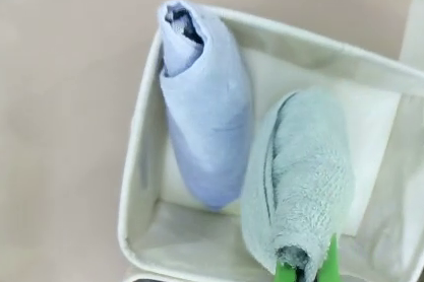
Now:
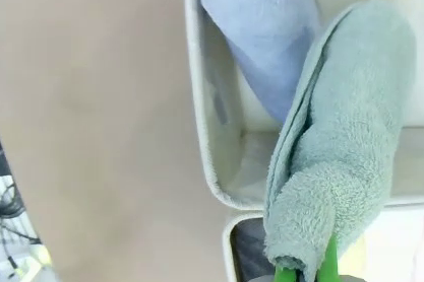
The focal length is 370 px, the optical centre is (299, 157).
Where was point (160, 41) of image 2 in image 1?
[107, 96]
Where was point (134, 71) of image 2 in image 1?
[76, 115]
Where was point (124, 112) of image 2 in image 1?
[57, 149]
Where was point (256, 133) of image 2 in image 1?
[170, 204]
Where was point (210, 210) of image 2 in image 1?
[111, 264]
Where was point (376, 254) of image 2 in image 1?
out of view
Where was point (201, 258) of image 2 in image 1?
out of view
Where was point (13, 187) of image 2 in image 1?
out of view
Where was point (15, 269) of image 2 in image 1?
out of view
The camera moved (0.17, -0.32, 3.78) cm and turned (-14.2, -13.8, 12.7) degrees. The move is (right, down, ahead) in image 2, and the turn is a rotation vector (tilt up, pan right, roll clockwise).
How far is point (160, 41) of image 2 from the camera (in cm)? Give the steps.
Same point in image 1: (107, 96)
Lens distortion: too large to triangulate
Estimated depth: about 35.3 cm
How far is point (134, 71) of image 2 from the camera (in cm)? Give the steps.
Same point in image 1: (76, 115)
Lens distortion: too large to triangulate
Estimated depth: about 36.5 cm
